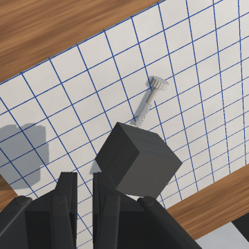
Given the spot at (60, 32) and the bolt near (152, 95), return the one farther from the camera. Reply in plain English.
Comparing how far the spot at (60, 32) and the bolt near (152, 95) are from the camera, the farther is the bolt near (152, 95).
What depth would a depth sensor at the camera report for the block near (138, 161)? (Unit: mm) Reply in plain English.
The block near (138, 161) is at a depth of 260 mm.
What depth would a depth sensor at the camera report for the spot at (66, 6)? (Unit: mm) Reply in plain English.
The range from the camera to the spot at (66, 6) is 215 mm.
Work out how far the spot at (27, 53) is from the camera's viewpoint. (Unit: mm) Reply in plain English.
The spot at (27, 53) appears at a camera distance of 221 mm.
